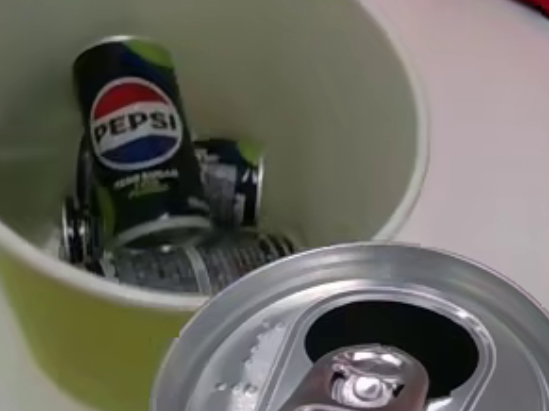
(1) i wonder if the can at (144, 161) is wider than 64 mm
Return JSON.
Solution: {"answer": false}
